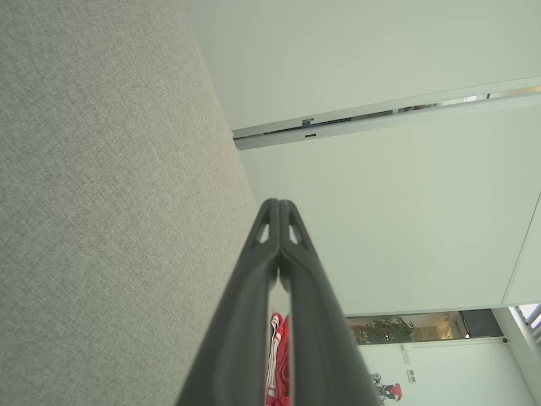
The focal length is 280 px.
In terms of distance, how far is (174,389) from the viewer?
0.814ft

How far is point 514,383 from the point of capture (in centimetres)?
213.1

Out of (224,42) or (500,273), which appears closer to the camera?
(224,42)

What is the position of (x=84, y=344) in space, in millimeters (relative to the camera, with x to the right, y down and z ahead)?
(-116, 89, 169)

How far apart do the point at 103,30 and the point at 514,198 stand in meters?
1.187

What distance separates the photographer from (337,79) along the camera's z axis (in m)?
0.746

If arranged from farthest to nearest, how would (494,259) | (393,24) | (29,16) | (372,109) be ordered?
(494,259)
(372,109)
(393,24)
(29,16)

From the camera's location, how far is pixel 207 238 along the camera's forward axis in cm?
32.1

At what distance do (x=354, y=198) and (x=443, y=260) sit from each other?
48.2cm

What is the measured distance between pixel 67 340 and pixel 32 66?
0.519ft

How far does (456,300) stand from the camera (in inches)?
48.89

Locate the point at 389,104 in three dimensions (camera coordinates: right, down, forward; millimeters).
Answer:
(339, -283, 772)

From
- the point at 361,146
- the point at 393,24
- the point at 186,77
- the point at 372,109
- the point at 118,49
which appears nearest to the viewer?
the point at 118,49

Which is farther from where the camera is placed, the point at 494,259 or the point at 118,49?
the point at 494,259

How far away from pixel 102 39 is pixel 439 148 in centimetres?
91.3

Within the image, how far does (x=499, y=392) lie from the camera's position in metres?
2.106

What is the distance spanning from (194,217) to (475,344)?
10.053 ft

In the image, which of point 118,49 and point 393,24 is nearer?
point 118,49

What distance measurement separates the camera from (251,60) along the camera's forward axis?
28.88 inches

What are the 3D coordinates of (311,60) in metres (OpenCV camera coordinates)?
(0.111, -0.383, 0.720)

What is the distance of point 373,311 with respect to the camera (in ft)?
4.417

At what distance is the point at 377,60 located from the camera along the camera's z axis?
705 millimetres

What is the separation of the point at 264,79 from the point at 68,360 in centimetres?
75.4
